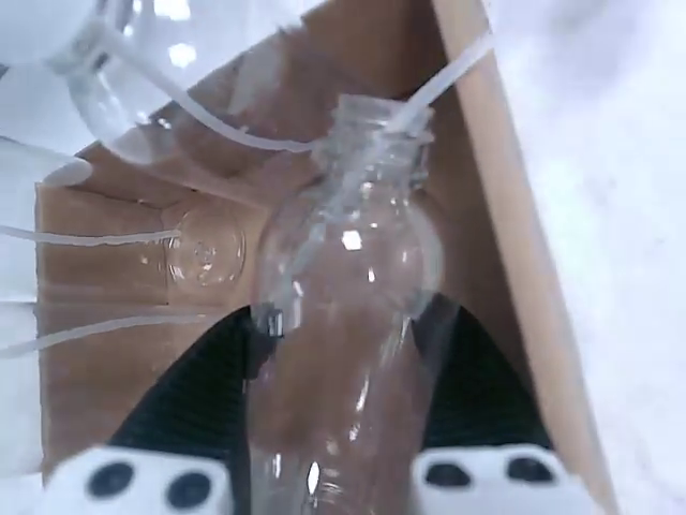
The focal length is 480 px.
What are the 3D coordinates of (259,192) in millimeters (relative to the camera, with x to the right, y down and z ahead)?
(-40, -28, 207)

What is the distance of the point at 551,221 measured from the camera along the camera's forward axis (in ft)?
0.464

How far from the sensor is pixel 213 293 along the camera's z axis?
0.204 m

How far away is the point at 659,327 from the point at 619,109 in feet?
0.202

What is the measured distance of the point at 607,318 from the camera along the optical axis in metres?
0.131

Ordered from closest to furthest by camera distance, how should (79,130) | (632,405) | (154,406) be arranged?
(154,406), (632,405), (79,130)

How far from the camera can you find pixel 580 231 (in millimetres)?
138

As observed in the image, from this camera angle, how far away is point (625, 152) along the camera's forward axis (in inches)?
5.33

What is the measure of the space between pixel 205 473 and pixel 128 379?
13.4 cm

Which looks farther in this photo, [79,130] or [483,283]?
[79,130]

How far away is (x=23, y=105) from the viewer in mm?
306

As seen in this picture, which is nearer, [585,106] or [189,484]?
[189,484]

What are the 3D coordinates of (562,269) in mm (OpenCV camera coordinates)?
(60, 3, 139)

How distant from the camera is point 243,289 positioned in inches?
7.73

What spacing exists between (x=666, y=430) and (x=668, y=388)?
0.010 metres

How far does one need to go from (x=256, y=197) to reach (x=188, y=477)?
14.4 centimetres

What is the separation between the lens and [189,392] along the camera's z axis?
99 millimetres

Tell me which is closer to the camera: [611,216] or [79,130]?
[611,216]

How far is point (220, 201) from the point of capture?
211 mm

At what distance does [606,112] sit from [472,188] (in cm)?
4.3

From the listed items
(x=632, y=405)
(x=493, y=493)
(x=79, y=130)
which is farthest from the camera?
(x=79, y=130)

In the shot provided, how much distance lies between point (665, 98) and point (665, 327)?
62 mm

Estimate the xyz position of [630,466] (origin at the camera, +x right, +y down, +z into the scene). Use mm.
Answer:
(70, 53, 123)
